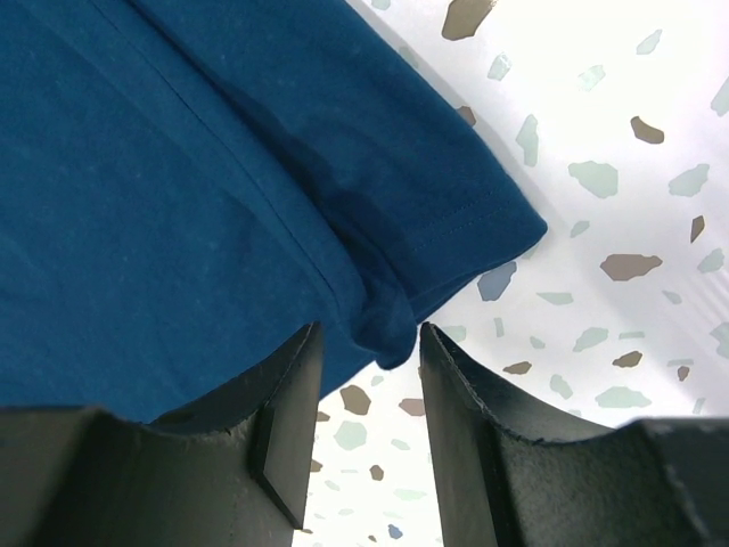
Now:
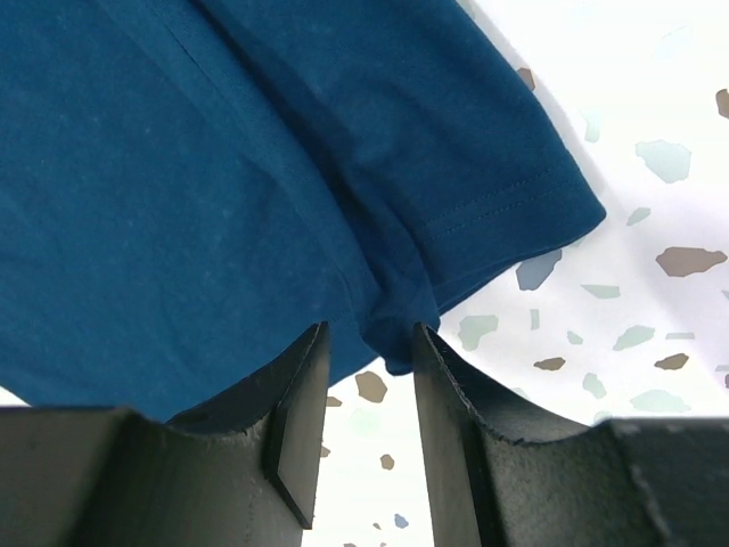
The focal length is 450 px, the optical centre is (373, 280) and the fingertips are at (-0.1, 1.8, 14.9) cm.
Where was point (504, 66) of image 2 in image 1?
[445, 107]
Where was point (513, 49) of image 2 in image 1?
[453, 90]
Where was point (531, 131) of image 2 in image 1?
[473, 160]
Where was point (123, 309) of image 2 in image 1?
[121, 339]
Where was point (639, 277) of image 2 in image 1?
[587, 283]
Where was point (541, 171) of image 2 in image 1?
[485, 194]
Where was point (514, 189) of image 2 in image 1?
[464, 211]
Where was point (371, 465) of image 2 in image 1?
[361, 476]
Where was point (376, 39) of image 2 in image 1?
[334, 88]
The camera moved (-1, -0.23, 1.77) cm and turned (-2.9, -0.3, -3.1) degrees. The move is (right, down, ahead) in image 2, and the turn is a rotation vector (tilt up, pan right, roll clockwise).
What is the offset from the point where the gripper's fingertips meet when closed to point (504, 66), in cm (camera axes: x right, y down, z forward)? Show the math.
Match in image 1: (445, 107)
Lens distortion: small
Without the rotation = (445, 107) rotated by (2.9, 0.3, 3.1) degrees = (459, 84)
Disparity in x = 459 − 504 = -45 px
Pixels from centre = 459 − 373 = 86 px
Depth = (focal length × move right − pixels from centre × move ahead) ÷ disparity = (450 × (-1) − 86 × 1.77) ÷ (-45) = (-450 − 152.22) ÷ (-45) = -602.22 ÷ (-45) = 13.4 cm
Right of the camera = (x − centre x) × depth ÷ focal length = (504 − 373) × 13.4 ÷ 450 = 3.9 cm
Down from the camera = (y − centre y) × depth ÷ focal length = (66 − 280) × 13.4 ÷ 450 = -6.4 cm
Offset = (right, down, depth) − fingertips = (3.9, -6.4, 13.4) − (-0.1, 1.8, 14.9) = (4.0, -8.2, -1.5) cm
Between the fingers? no
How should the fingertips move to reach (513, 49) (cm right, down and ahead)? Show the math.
Match in image 1: (453, 90)
Lens distortion: small
Without the rotation = (453, 90) rotated by (2.9, 0.3, 3.1) degrees = (468, 67)
Disparity in x = 468 − 513 = -45 px
Pixels from centre = 468 − 373 = 95 px
Depth = (focal length × move right − pixels from centre × move ahead) ÷ disparity = (450 × (-1) − 95 × 1.77) ÷ (-45) = (-450 − 168.15) ÷ (-45) = -618.15 ÷ (-45) = 13.7 cm
Right of the camera = (x − centre x) × depth ÷ focal length = (513 − 373) × 13.7 ÷ 450 = 4.3 cm
Down from the camera = (y − centre y) × depth ÷ focal length = (49 − 280) × 13.7 ÷ 450 = -7.0 cm
Offset = (right, down, depth) − fingertips = (4.3, -7.0, 13.7) − (-0.1, 1.8, 14.9) = (4.4, -8.8, -1.2) cm
Between the fingers? no
